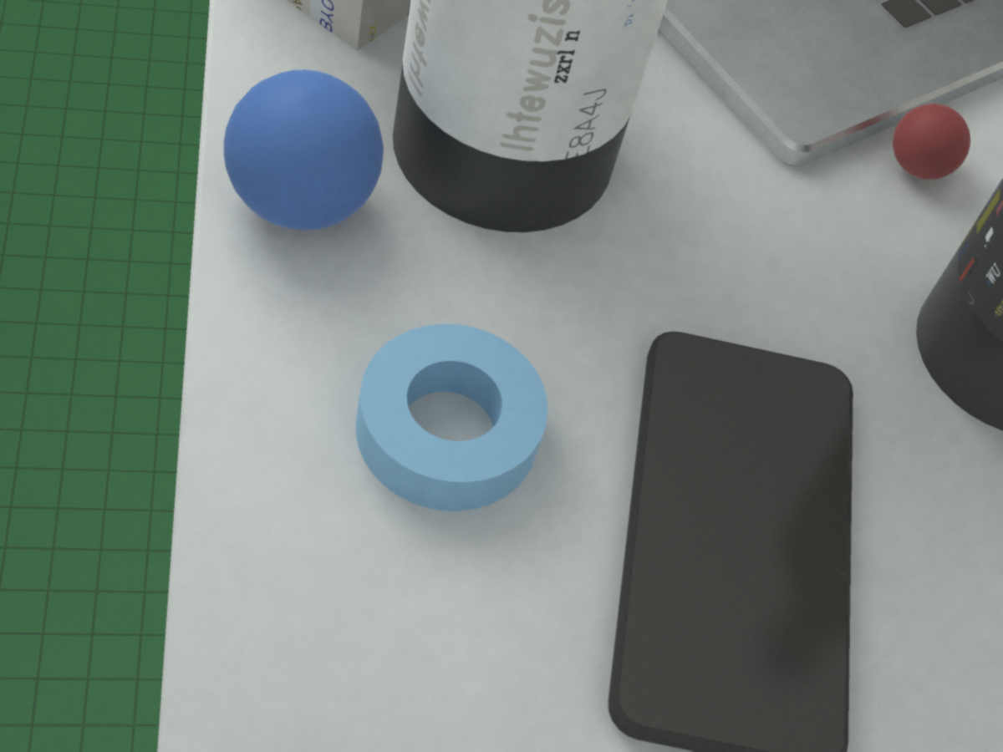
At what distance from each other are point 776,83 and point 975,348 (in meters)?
0.151

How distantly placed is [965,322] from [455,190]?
19.0 centimetres

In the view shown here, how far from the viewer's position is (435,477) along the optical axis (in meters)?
0.486

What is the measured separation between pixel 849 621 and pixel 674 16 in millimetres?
277

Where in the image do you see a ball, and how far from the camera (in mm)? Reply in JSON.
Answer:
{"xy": [303, 149], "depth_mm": 515}

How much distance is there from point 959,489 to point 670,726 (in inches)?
5.94

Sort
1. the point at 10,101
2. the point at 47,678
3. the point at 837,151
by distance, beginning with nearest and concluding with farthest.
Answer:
1. the point at 837,151
2. the point at 47,678
3. the point at 10,101

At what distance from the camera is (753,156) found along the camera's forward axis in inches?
24.31

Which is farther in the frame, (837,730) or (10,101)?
(10,101)

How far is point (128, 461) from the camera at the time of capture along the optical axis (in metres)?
1.433

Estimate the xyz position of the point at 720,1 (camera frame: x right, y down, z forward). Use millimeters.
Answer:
(94, -160, 650)

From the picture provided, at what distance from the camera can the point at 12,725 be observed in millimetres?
1274

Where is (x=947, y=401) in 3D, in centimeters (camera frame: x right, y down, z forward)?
(16.5, 0.9, 56.1)

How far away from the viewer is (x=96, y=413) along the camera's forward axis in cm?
145.7

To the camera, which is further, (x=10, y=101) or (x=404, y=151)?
(x=10, y=101)

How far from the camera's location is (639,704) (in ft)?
1.523

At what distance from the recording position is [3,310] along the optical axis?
4.944ft

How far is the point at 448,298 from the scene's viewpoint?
0.552 m
